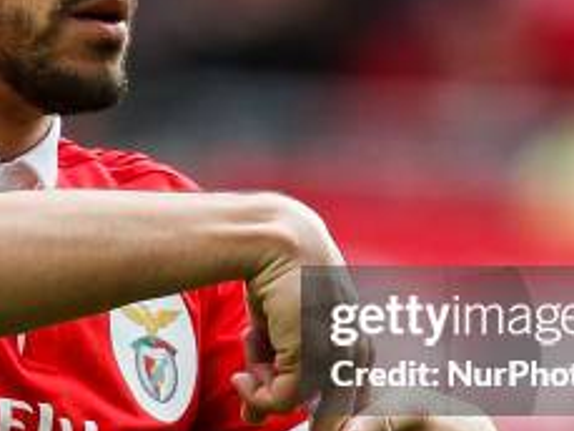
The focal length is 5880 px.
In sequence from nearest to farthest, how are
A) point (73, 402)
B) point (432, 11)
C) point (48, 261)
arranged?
point (48, 261) → point (73, 402) → point (432, 11)

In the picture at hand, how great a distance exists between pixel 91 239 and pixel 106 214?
0.12 feet

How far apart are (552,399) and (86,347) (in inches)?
47.9

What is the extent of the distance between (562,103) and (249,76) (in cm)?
114

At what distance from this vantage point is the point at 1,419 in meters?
7.11

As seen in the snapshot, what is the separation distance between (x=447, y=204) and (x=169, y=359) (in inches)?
452

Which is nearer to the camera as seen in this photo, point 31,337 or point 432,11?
point 31,337

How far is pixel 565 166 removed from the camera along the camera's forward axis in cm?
1987

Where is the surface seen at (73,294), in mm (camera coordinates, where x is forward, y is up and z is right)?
(5916, -79, -214)

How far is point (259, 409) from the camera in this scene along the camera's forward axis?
5.99 metres

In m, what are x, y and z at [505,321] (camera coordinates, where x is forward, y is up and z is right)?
(6.28, -0.11, 0.23)

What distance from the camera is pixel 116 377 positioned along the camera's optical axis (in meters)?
7.46

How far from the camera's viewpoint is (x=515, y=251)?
59.5ft

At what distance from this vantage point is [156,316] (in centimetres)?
765

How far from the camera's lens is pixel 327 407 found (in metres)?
6.08

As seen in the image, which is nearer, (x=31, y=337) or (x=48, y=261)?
(x=48, y=261)

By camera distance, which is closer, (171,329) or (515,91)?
(171,329)

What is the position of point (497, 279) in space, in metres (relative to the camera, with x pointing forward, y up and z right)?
(6.30, -0.07, 0.23)

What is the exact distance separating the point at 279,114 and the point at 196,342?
1244cm

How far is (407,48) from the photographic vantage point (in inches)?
873

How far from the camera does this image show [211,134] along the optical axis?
19.8m

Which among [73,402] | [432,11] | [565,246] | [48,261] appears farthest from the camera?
[432,11]

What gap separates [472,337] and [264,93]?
1423cm
